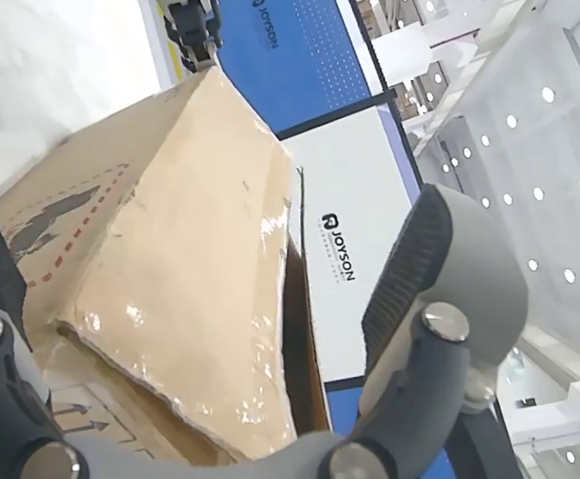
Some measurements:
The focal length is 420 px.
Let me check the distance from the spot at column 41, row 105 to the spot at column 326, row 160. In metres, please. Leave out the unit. 2.18
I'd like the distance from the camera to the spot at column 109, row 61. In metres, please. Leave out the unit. 0.51
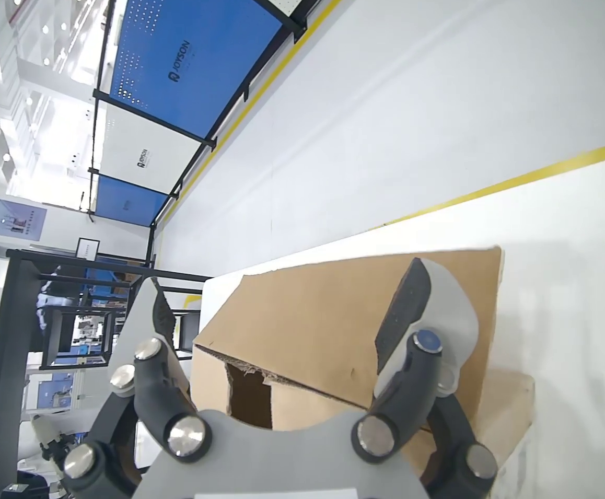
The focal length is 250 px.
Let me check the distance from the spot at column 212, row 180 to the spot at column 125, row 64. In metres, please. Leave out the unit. 1.17
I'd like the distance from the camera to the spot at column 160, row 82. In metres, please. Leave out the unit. 2.09
